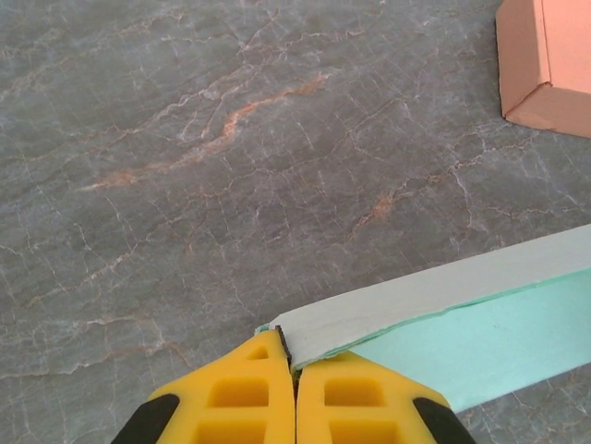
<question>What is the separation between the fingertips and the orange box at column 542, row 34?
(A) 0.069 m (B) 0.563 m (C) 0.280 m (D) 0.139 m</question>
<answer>(C) 0.280 m</answer>
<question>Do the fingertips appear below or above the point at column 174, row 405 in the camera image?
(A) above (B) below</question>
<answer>(A) above</answer>
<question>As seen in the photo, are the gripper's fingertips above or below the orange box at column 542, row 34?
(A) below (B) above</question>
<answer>(A) below</answer>
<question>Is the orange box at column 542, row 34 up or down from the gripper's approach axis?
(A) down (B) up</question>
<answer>(B) up</answer>
